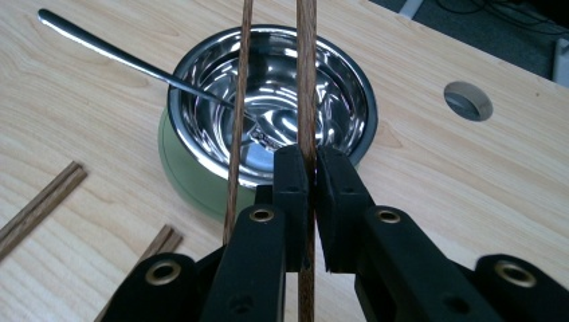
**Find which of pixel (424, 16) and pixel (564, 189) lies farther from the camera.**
Pixel (424, 16)

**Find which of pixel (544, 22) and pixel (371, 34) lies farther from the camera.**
Pixel (544, 22)

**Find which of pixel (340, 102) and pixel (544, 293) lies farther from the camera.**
Pixel (340, 102)

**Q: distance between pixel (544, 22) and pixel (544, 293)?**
207.2 cm

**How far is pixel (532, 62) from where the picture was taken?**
134.3 cm

